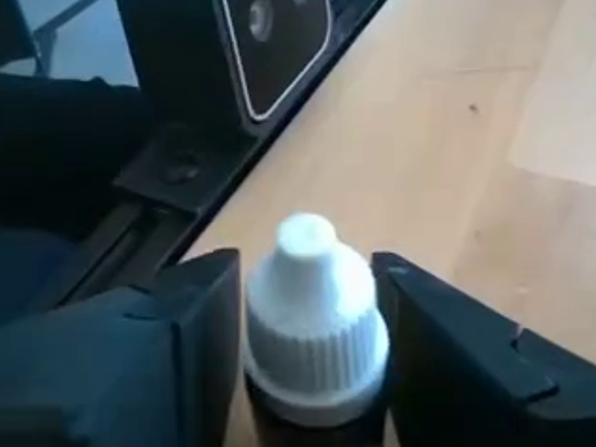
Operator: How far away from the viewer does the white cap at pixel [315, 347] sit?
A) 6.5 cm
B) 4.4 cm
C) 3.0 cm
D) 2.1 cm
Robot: A
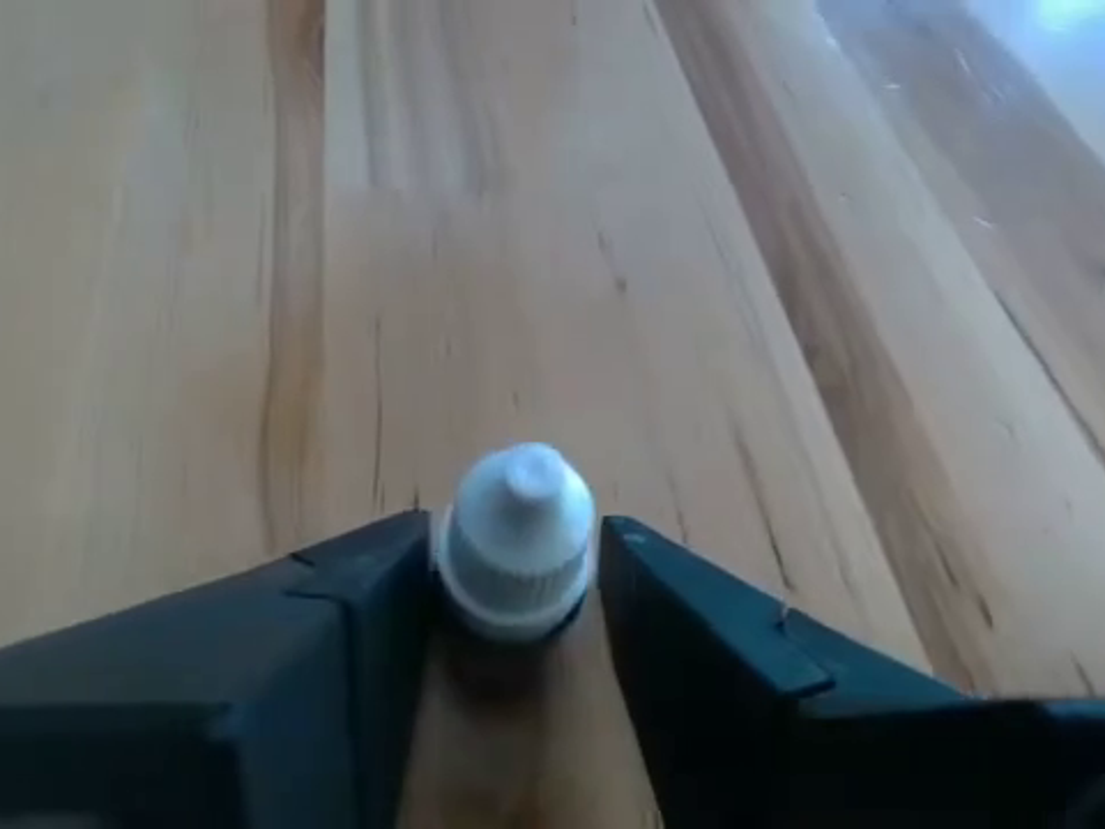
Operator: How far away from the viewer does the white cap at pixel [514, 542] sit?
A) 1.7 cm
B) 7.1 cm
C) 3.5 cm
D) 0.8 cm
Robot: B
